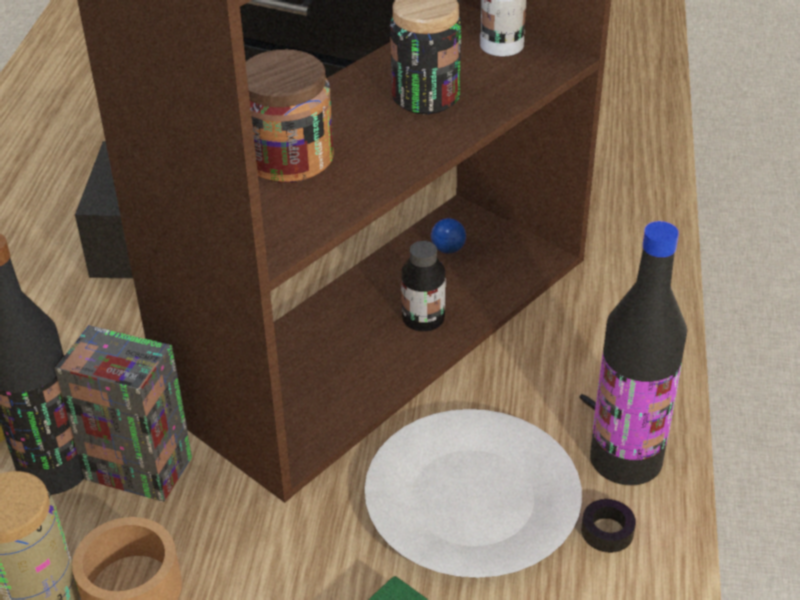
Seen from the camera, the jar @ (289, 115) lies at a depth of 1.16 meters.
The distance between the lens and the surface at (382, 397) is 1.39 meters.
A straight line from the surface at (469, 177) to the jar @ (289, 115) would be 0.50 meters long.
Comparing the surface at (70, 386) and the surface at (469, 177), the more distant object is the surface at (469, 177).
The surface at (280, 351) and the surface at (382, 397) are 0.14 meters apart.
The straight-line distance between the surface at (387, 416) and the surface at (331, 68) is 0.49 meters.
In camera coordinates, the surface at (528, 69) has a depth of 1.36 meters.
